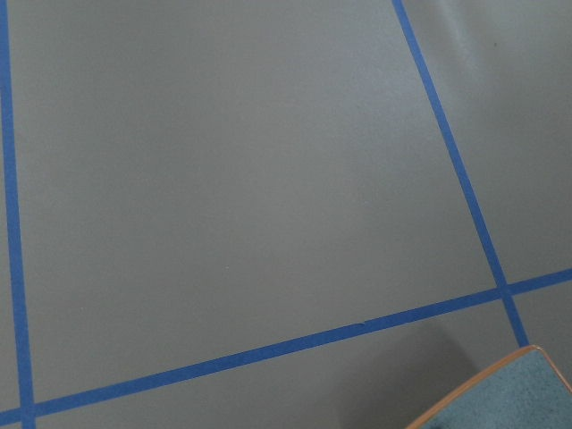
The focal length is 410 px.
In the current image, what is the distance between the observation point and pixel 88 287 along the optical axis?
0.34 m

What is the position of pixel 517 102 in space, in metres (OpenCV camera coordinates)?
(0.238, -0.117, 0.425)

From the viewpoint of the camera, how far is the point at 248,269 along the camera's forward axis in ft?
1.17

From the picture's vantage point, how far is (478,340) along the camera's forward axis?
1.170ft

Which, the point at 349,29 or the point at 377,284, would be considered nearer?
the point at 377,284

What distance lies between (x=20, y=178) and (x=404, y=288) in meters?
0.35

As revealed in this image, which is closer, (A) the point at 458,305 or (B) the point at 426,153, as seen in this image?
(A) the point at 458,305

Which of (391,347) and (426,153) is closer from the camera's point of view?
(391,347)

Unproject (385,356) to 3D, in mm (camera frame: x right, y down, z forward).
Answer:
(83, 117, 347)

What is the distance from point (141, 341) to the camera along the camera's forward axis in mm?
334

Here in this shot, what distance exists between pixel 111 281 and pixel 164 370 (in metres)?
0.09

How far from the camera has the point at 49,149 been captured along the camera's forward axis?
37.0 cm

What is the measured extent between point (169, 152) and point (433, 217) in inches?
9.82

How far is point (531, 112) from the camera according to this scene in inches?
16.68

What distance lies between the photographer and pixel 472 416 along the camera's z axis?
0.29 metres

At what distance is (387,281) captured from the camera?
1.194 ft

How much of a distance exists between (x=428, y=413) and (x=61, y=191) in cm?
34.1

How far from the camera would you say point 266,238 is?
36.5 centimetres

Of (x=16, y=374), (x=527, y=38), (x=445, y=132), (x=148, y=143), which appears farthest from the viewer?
(x=527, y=38)

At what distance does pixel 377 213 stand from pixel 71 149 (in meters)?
0.28

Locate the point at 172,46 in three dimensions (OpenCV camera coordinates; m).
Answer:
(-0.112, -0.168, 0.409)

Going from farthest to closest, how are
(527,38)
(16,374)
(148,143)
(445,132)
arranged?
1. (527,38)
2. (445,132)
3. (148,143)
4. (16,374)

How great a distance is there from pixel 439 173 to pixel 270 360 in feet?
0.76
